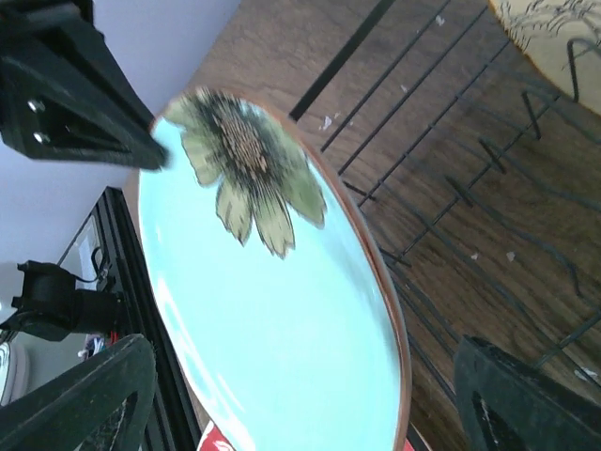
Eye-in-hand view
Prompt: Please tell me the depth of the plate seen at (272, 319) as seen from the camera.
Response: 171 mm

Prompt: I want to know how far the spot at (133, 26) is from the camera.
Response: 604 mm

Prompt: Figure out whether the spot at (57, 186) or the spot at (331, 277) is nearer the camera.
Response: The spot at (331, 277)

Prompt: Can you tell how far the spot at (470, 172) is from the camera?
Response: 279 mm

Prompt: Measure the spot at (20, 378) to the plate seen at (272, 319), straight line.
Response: 809 mm

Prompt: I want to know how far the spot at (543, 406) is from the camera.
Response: 60 mm

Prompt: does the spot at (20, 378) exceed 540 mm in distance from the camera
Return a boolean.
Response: True

